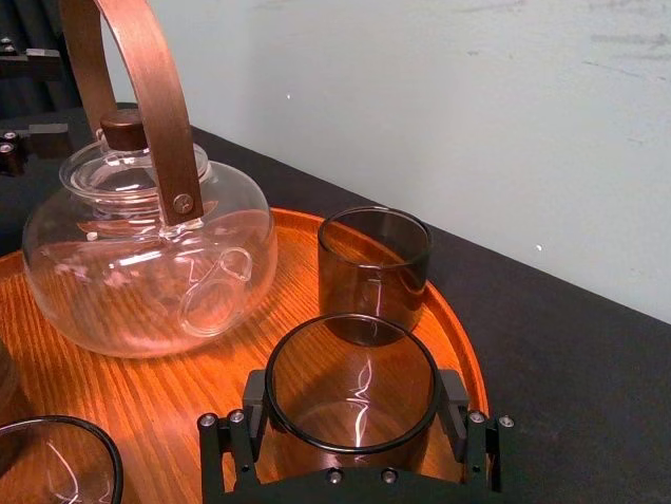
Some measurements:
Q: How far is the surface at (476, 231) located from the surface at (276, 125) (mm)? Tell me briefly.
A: I get 269 millimeters.
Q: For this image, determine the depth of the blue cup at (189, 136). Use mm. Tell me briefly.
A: I can't see the blue cup here.
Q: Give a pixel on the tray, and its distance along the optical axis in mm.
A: (158, 388), 221 millimeters
